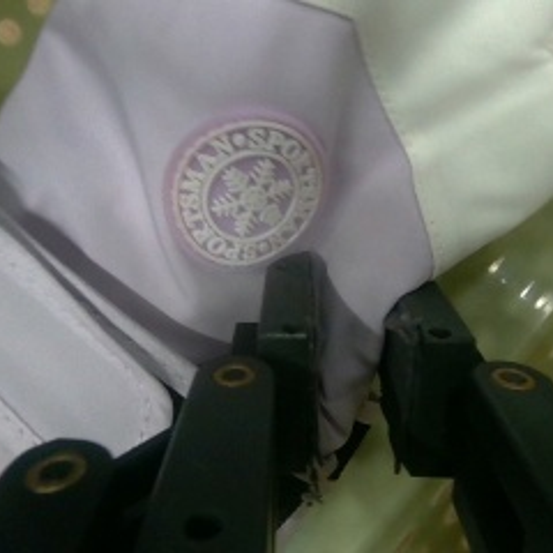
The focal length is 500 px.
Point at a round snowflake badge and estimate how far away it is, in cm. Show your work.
Position in the image: (259, 155)
Opposite edges: (229, 126), (267, 258)
Span in pixels = √((267 − 229)² + (258 − 126)²) = 137 px
True span ≈ 2.5 cm
Distance from the camera = focal length × true span ÷ span in pixels = 500 × 2.5 ÷ 137 = 9.1 cm
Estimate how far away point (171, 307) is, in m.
0.10
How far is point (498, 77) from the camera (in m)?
0.08
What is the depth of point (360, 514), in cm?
13.2
